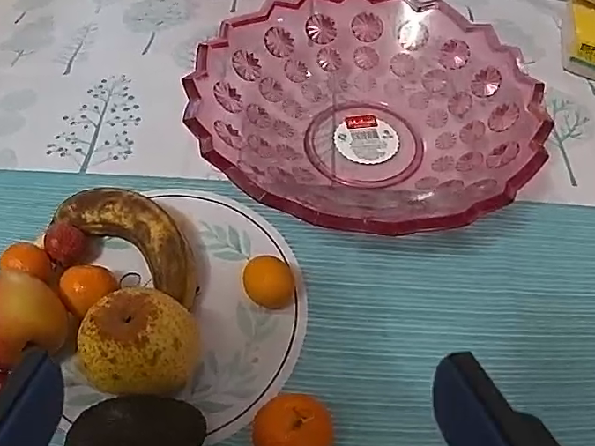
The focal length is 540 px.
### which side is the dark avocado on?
left

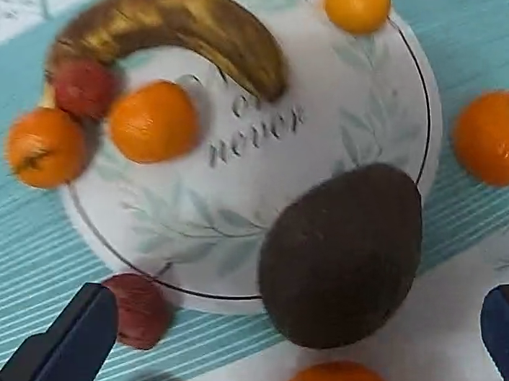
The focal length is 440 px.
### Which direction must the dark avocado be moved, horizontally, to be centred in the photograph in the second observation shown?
left

